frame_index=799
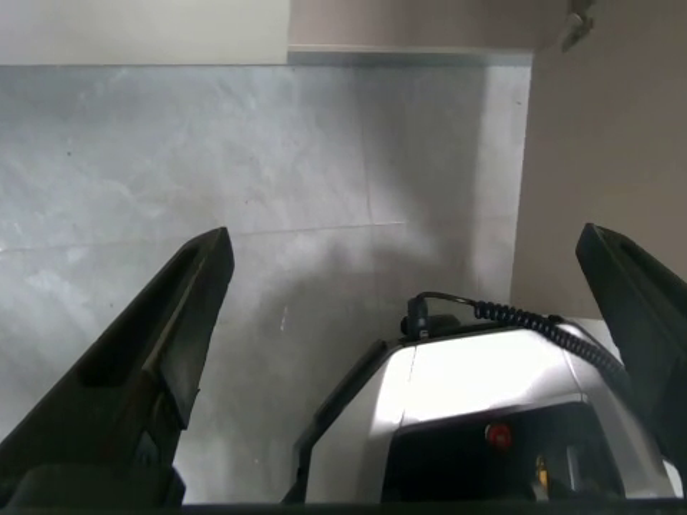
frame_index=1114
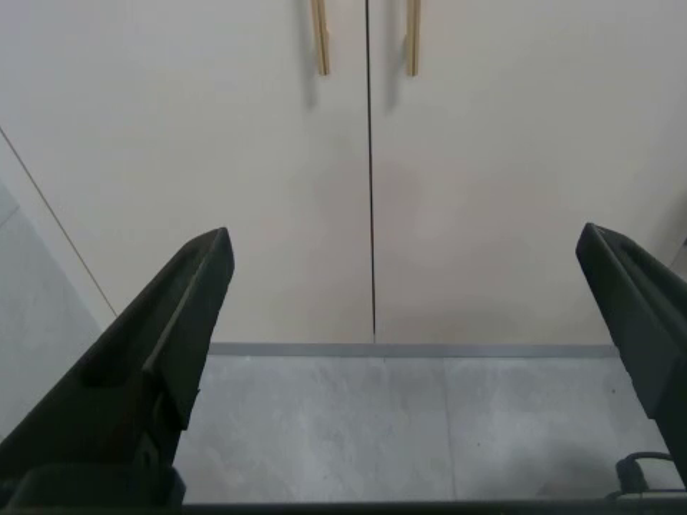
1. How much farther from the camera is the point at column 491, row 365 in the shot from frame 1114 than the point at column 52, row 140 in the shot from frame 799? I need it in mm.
122 millimetres.
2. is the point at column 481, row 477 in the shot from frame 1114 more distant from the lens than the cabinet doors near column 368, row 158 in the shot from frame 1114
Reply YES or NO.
YES.
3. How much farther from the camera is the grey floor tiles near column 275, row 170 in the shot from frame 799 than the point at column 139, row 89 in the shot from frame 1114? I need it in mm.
269 millimetres.
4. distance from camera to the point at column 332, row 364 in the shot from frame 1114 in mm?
857 millimetres.
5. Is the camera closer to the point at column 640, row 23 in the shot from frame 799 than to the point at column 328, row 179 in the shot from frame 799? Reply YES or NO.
YES.
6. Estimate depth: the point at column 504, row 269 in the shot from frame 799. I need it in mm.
798 millimetres.
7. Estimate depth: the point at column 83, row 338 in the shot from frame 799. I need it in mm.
701 millimetres.
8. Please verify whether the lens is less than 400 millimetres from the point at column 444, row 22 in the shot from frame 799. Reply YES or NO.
NO.
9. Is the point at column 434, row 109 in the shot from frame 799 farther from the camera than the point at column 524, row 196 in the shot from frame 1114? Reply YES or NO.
YES.
